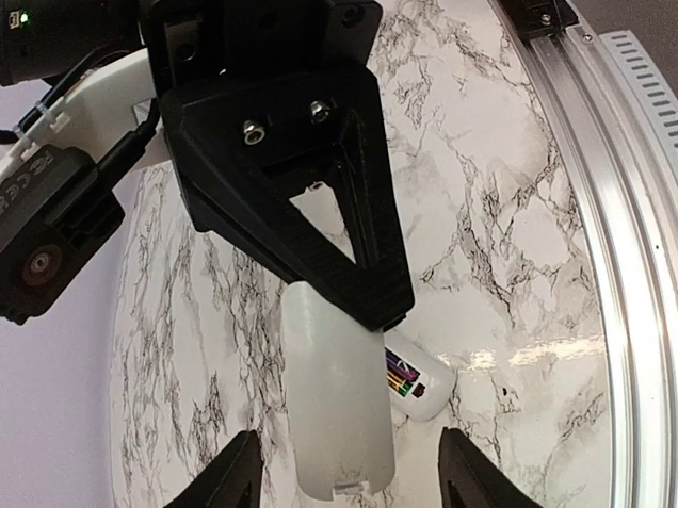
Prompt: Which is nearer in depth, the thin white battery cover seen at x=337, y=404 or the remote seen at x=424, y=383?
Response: The thin white battery cover

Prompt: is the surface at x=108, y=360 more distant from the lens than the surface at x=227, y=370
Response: Yes

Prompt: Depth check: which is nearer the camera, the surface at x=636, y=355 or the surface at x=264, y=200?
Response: The surface at x=264, y=200

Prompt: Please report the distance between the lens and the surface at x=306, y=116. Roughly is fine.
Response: 0.10 meters

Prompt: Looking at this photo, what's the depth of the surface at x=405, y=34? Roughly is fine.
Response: 0.38 meters

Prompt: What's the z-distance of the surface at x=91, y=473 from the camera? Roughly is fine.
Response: 0.47 meters

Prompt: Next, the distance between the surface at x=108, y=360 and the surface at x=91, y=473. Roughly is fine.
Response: 0.22 meters

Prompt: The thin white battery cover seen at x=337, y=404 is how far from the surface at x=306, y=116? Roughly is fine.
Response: 0.08 meters

